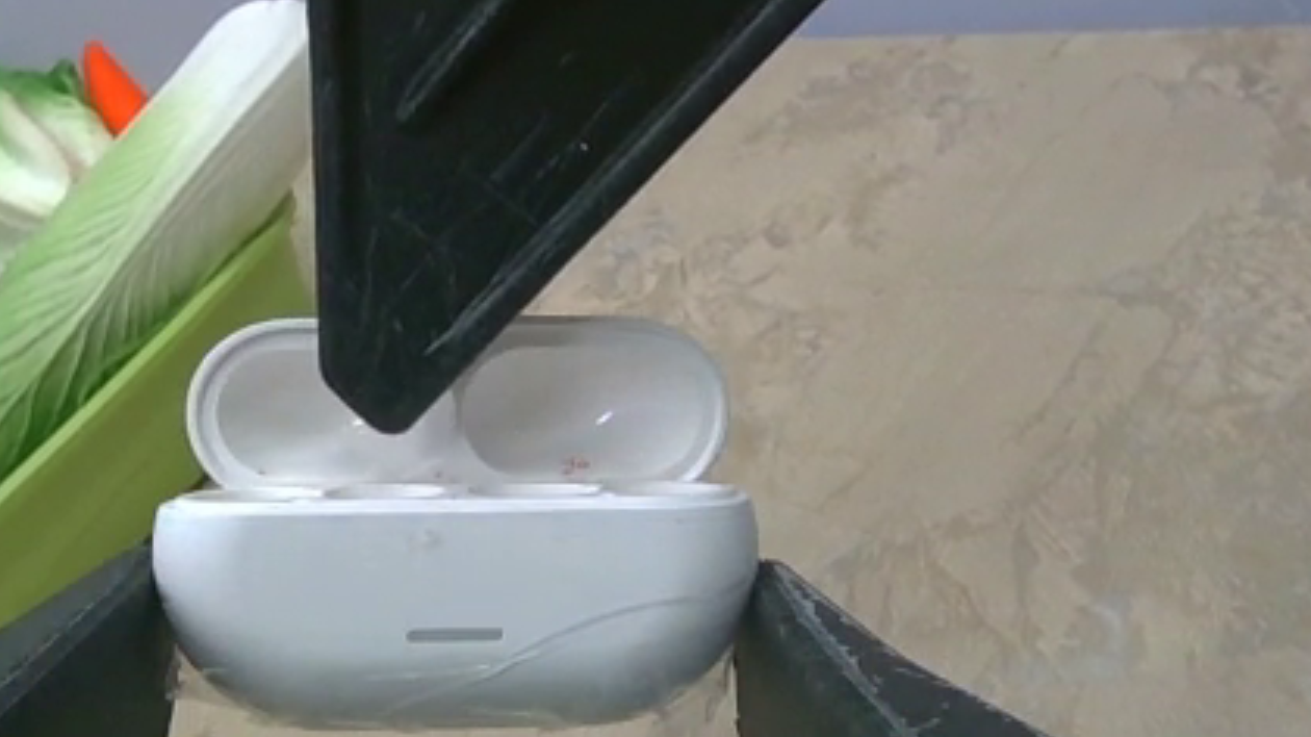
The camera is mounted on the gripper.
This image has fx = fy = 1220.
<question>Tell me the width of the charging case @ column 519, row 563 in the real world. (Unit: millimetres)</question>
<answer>39 mm</answer>
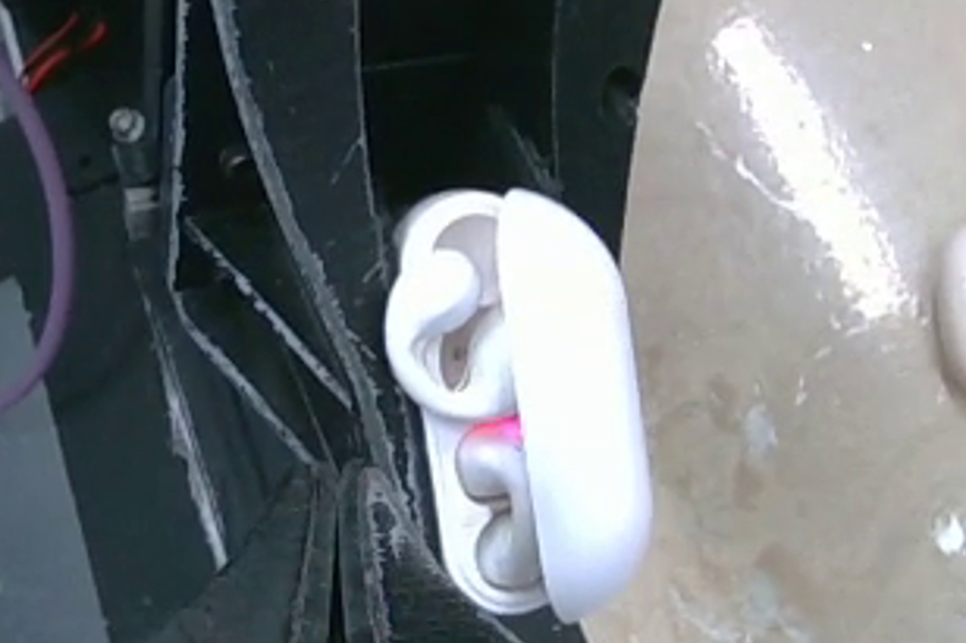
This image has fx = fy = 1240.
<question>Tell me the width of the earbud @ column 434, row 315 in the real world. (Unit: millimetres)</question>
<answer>18 mm</answer>
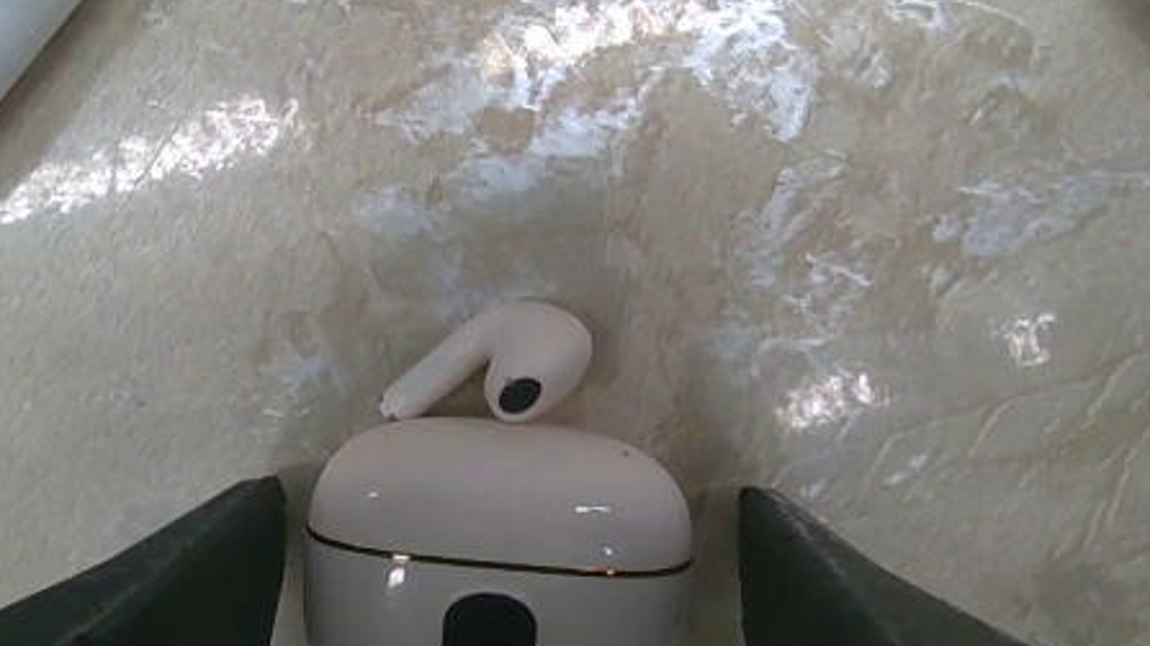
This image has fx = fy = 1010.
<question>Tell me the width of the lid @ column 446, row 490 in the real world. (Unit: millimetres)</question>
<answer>18 mm</answer>
